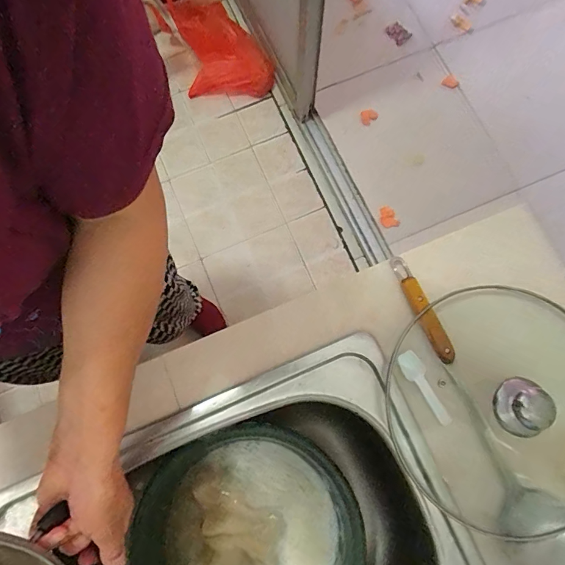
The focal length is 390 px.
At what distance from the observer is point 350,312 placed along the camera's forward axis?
0.465 m

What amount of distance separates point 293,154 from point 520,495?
114.7cm

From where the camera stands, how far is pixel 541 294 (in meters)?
0.457

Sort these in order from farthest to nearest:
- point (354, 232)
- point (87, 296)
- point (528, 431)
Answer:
point (354, 232), point (528, 431), point (87, 296)

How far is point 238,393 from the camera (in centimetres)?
45.1

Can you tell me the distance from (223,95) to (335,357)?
1168 millimetres

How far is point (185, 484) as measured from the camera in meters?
0.521

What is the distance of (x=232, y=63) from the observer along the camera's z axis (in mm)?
1385

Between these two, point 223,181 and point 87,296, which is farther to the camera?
point 223,181

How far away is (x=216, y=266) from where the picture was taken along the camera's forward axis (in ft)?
4.096

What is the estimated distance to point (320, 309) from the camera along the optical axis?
1.550 ft

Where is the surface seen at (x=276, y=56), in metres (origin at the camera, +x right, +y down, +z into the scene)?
(-0.019, -0.756, 1.296)

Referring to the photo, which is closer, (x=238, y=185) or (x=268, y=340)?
(x=268, y=340)

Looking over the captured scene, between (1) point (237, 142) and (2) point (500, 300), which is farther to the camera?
(1) point (237, 142)

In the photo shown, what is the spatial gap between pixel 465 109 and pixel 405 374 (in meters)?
1.413

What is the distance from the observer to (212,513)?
520 mm

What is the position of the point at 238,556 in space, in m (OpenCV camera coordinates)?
(-0.058, 0.366, 0.518)

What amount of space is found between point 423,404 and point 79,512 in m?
0.355

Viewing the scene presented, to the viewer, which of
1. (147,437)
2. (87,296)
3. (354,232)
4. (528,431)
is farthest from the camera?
(354,232)

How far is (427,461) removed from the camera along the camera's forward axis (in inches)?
16.80

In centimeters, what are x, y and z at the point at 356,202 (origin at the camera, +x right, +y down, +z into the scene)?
(24.4, -26.2, 127.7)

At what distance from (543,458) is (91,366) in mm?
499

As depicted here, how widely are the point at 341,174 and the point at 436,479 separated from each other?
103.9cm
